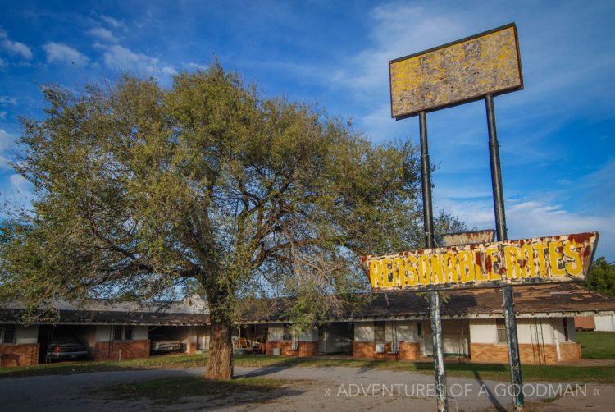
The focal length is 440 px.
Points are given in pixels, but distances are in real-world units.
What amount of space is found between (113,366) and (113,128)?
59.7 feet

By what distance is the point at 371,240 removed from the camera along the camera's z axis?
14.3 meters

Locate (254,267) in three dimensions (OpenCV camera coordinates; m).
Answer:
(-1.74, 2.01, 14.60)

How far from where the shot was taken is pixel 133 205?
12195 millimetres

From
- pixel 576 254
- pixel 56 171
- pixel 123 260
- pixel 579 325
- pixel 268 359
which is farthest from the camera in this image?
pixel 579 325

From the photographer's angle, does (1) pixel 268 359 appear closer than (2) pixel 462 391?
No

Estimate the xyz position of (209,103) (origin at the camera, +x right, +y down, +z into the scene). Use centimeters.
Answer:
(-329, -343, 1492)

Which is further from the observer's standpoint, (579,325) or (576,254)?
(579,325)

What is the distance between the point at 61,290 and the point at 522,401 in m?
12.4

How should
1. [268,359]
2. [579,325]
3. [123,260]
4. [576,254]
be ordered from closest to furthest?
1. [576,254]
2. [123,260]
3. [268,359]
4. [579,325]

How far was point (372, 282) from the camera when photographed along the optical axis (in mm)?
9008

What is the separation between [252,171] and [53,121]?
6624mm

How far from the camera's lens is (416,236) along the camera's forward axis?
14.6m

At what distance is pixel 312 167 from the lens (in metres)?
15.1

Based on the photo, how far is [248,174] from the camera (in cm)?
1534

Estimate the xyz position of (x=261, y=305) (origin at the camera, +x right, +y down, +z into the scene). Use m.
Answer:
(-1.66, 3.64, 16.25)

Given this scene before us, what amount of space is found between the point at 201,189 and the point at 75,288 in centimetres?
493

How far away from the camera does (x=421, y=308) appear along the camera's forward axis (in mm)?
25953

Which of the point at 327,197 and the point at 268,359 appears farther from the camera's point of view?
the point at 268,359

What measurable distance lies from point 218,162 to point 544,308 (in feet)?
55.9

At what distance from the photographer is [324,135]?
15.8 metres

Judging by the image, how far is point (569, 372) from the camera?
59.5ft

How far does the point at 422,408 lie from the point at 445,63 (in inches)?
338
